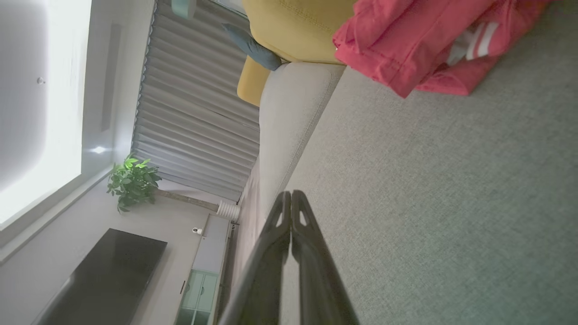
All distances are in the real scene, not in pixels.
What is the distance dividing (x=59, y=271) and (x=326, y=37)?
10.763ft

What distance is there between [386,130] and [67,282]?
3.165 meters

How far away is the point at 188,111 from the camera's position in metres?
3.693

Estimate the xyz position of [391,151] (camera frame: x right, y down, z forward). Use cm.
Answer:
(9.5, -2.7, 20.5)

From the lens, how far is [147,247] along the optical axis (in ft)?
9.174

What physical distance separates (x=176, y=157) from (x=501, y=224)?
14.801 feet

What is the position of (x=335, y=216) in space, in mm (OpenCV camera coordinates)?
(53, 42, 255)

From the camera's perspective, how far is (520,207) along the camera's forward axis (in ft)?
0.365

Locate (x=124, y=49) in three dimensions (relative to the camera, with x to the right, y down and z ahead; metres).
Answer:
(-2.403, -1.922, 3.150)

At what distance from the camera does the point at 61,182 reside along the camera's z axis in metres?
2.740

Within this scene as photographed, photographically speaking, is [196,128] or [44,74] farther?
[196,128]

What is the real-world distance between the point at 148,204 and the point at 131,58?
2.203 metres

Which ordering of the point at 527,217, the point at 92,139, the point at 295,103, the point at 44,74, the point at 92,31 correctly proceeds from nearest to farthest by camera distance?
the point at 527,217 → the point at 295,103 → the point at 44,74 → the point at 92,31 → the point at 92,139

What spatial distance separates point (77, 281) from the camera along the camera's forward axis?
7.052 feet

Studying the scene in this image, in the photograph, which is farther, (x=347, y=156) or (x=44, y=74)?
(x=44, y=74)

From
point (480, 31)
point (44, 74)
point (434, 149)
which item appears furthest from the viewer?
point (44, 74)

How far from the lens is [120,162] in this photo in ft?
12.953

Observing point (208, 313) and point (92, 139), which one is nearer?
point (208, 313)

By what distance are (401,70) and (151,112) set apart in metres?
4.342

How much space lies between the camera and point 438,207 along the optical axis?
0.497ft

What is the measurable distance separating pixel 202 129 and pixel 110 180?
156.7cm

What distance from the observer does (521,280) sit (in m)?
0.105

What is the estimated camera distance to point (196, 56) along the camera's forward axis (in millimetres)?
3338
